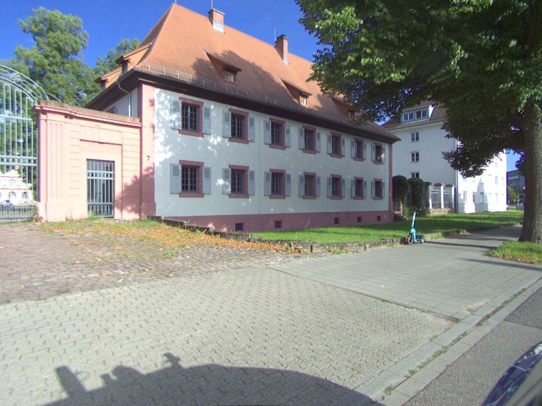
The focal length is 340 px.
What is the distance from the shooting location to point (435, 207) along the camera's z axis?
3741 centimetres

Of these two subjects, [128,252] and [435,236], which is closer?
[128,252]

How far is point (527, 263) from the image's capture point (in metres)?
8.62

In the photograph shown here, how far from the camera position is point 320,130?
23.5m

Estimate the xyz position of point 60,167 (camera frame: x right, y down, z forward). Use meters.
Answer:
(-8.11, -1.33, 12.48)

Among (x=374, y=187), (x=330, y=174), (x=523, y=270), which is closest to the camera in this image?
(x=523, y=270)

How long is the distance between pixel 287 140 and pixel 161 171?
879cm

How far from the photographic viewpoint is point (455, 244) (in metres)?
12.0

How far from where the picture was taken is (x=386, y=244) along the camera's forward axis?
11424mm

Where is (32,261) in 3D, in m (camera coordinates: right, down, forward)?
(-4.76, 1.13, 6.47)

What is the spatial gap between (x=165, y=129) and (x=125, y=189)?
331 centimetres

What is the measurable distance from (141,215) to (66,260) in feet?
26.5

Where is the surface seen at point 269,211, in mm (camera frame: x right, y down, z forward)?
(-127, 479, 20186)

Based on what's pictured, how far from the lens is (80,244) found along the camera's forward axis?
28.5 ft

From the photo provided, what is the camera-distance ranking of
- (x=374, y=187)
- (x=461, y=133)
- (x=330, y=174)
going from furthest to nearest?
(x=374, y=187) > (x=330, y=174) > (x=461, y=133)

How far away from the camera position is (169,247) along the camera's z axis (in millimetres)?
8754

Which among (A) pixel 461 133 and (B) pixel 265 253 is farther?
(A) pixel 461 133

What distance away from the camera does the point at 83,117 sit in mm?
13208

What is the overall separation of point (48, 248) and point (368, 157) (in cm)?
2454

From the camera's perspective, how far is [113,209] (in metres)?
14.2

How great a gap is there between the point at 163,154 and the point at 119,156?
1.97m

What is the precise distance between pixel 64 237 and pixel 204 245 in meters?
4.19
